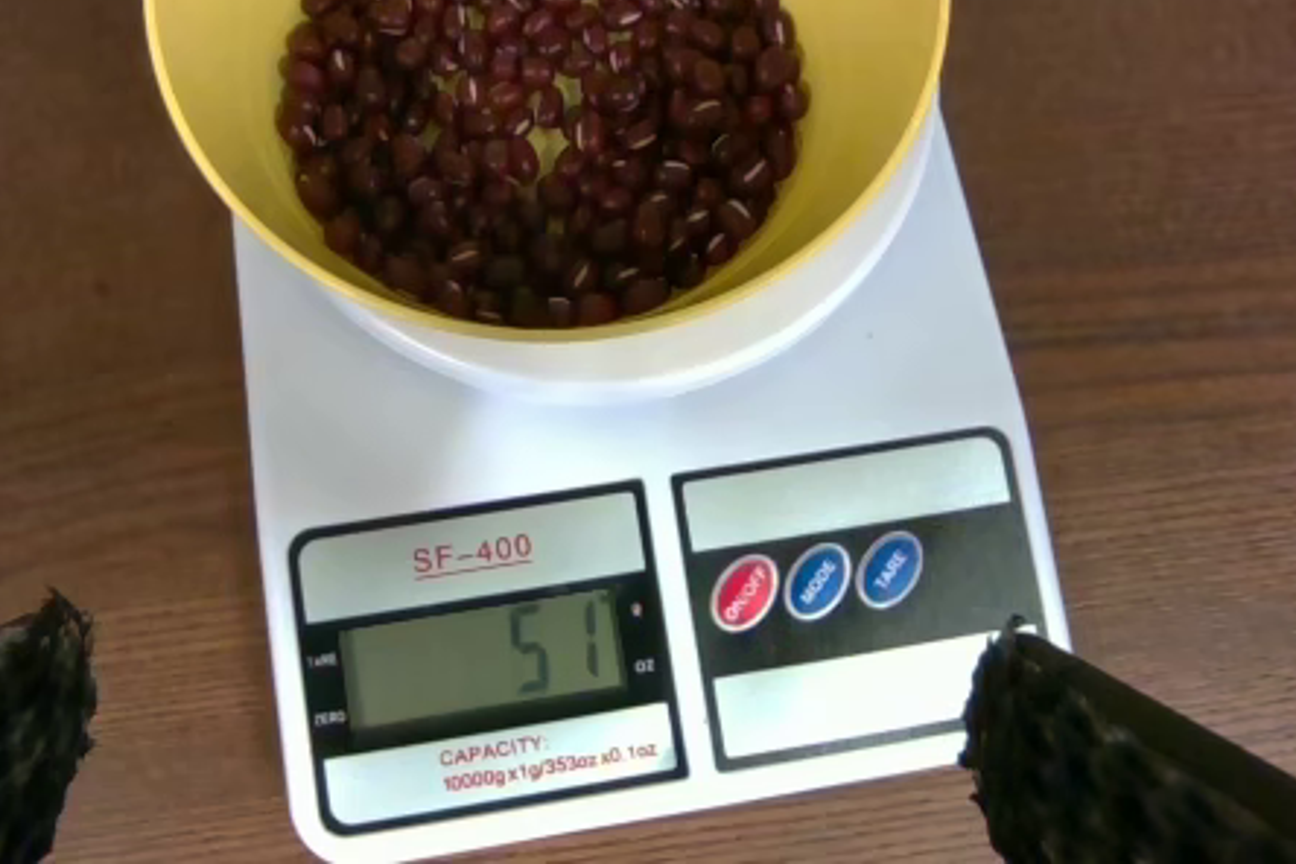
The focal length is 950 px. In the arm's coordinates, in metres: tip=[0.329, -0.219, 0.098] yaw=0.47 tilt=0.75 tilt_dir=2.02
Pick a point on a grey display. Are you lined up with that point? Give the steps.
Grey display: at (503, 655)
Going straight down, the gripper lands at: (530, 652)
Error right in the picture ≈ -0.005 m
Error up in the picture ≈ 0.000 m
Picture right, in the arm's axes = (cos(yaw), sin(yaw)) = (cos(0.47), sin(0.47)) = (0.892, 0.453)
Picture up, in the arm's axes = (-sin(yaw), cos(yaw)) = (-0.453, 0.892)
Move = error right × picture right + error up × picture up = -0.005 × (0.892, 0.453) + 0.000 × (-0.453, 0.892) = (-0.004, -0.002) m
New position = tip + move = (0.329, -0.219) + (-0.004, -0.002) = (0.325, -0.221) m
Length of the move = √((-0.004)² + (-0.002)²) = 0.004 m
Lined up (within 0.02 m)? 0.004 < 0.02, so yes
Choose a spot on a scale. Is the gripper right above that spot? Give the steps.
Scale: at (640, 611)
Going straight down, the gripper lands at: (530, 652)
Error right in the picture ≈ 0.021 m
Error up in the picture ≈ 0.008 m
Picture right, in the arm's axes = (cos(yaw), sin(yaw)) = (cos(0.47), sin(0.47)) = (0.892, 0.453)
Picture up, in the arm's axes = (-sin(yaw), cos(yaw)) = (-0.453, 0.892)
Move = error right × picture right + error up × picture up = 0.021 × (0.892, 0.453) + 0.008 × (-0.453, 0.892) = (0.015, 0.017) m
New position = tip + move = (0.329, -0.219) + (0.015, 0.017) = (0.344, -0.202) m
Length of the move = √(0.015² + 0.017²) = 0.023 m
Lined up (within 0.02 m)? 0.023 ≥ 0.02, so no
